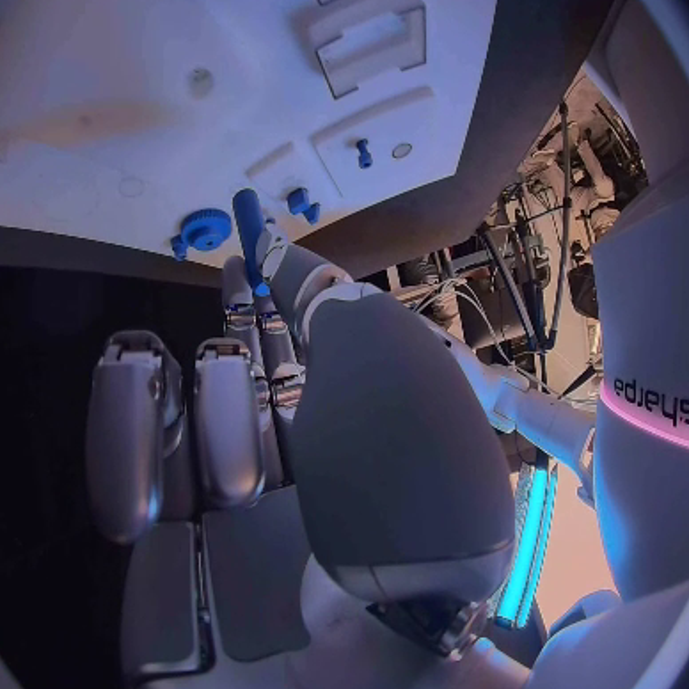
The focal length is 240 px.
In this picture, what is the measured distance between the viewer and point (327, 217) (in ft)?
1.066

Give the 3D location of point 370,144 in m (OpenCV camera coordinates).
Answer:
(0.028, -0.155, 0.202)

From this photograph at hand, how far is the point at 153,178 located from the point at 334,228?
273 millimetres

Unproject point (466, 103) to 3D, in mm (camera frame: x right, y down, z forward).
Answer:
(124, -187, 173)

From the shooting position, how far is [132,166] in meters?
0.120

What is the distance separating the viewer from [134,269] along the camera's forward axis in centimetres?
25.7

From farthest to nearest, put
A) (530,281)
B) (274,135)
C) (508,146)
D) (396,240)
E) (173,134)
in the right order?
1. (530,281)
2. (396,240)
3. (508,146)
4. (274,135)
5. (173,134)

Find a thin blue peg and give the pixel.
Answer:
(249, 229)

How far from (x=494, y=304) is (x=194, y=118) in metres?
1.600

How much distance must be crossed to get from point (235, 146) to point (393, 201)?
252 millimetres

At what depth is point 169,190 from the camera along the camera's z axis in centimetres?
16.6

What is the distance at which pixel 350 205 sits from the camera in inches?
12.23

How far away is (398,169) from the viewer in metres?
0.257

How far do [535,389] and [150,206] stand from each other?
67.5 cm

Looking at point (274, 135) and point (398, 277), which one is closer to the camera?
point (274, 135)

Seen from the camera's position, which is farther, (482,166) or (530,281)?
(530,281)

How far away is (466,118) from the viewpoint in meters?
0.193

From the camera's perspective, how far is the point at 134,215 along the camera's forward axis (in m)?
0.167
